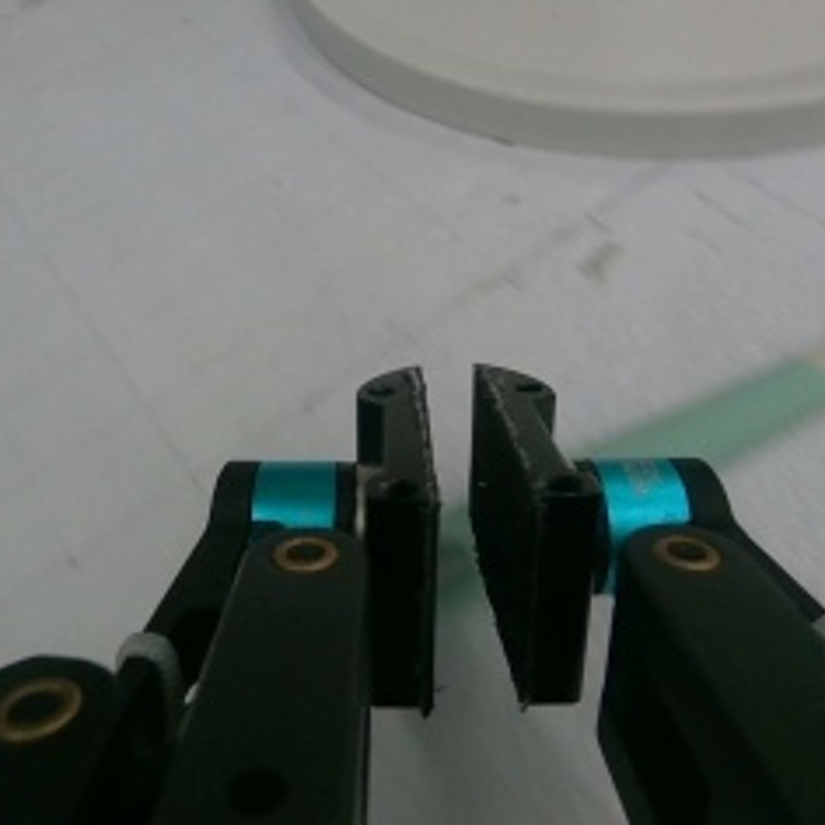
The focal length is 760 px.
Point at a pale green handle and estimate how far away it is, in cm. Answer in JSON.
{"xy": [749, 414], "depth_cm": 12.7}
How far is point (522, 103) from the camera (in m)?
0.164
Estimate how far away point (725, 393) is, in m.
0.130
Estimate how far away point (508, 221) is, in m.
0.158
